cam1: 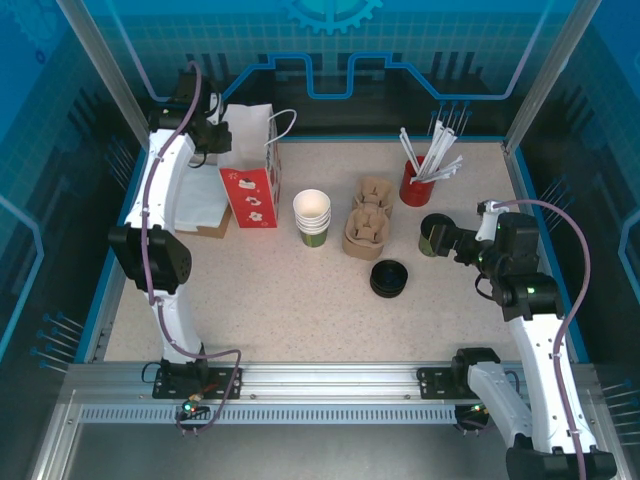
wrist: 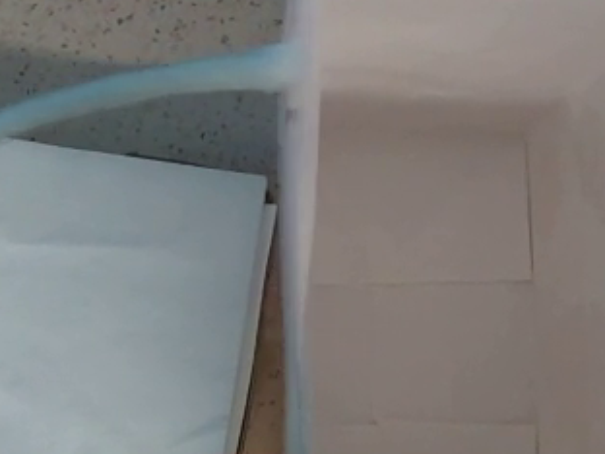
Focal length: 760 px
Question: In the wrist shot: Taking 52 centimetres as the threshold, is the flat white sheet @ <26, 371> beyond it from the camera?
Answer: no

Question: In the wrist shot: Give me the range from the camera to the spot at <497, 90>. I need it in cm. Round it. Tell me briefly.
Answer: Maybe 29 centimetres.

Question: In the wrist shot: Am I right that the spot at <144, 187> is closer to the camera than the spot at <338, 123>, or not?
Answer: yes

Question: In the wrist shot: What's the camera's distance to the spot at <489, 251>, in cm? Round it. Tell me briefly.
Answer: I'd estimate 35 centimetres.

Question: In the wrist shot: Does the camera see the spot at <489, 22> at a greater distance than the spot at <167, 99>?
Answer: no

